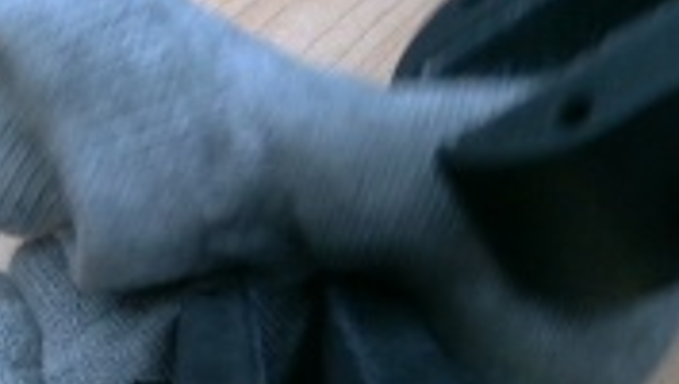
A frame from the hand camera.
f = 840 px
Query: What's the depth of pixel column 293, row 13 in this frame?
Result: 18.2 centimeters.
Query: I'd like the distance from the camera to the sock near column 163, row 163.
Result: 8.1 centimeters.
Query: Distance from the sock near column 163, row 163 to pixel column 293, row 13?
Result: 10.7 centimeters.
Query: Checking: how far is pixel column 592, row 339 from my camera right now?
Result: 8.3 centimeters.
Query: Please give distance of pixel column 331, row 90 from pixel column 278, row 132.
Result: 0.6 centimeters.
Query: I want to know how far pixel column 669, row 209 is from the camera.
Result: 7.1 centimeters.
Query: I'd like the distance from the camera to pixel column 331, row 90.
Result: 7.8 centimeters.
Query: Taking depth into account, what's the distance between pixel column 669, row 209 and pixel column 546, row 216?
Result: 0.9 centimeters.
